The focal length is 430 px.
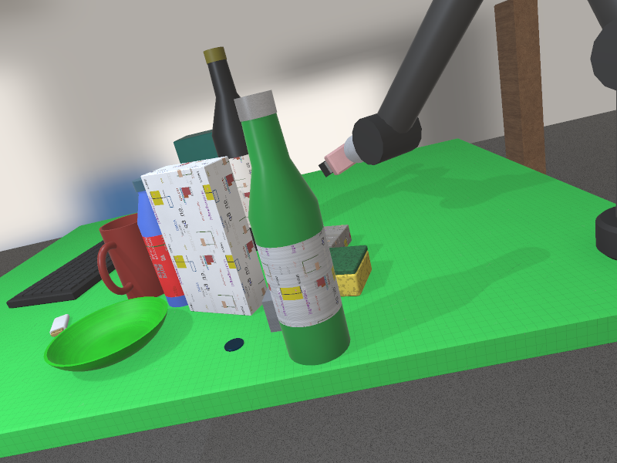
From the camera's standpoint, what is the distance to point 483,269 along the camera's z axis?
1.528ft

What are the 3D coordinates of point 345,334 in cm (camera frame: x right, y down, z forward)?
(3.4, 9.3, 39.0)

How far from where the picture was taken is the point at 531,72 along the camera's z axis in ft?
5.61

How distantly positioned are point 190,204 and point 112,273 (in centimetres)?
36.9

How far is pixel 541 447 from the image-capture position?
122.5cm

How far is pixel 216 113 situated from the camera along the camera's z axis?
24.83 inches

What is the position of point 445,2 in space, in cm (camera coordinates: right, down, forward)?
(14.4, -24.1, 45.5)

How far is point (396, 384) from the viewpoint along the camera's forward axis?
1593mm

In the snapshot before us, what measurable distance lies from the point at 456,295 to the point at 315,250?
0.17 metres

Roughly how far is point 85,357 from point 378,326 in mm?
327

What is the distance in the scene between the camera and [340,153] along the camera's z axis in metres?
0.72

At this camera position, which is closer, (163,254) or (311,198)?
(311,198)

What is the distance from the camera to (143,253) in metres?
0.58

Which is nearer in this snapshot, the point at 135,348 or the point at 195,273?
the point at 135,348

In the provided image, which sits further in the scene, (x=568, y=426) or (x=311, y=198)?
(x=568, y=426)

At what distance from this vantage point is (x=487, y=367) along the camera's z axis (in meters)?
1.56

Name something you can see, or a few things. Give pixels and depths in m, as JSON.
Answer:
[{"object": "bowl", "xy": [107, 335], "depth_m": 0.518}, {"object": "coin", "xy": [234, 344], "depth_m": 0.438}, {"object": "box", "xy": [207, 235], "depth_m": 0.469}, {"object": "mug", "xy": [128, 259], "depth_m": 0.580}]

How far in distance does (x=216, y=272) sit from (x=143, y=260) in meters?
0.16
